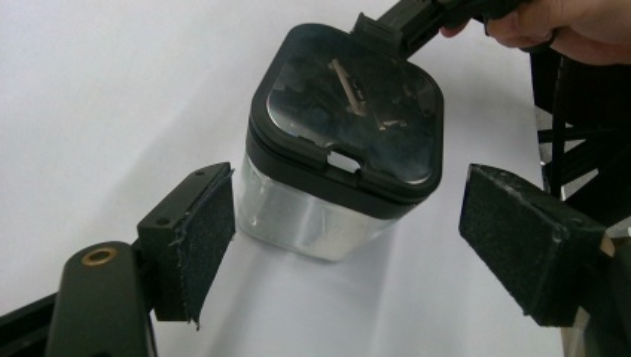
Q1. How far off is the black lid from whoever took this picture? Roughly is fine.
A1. roughly 113 millimetres

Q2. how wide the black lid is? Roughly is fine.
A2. roughly 70 millimetres

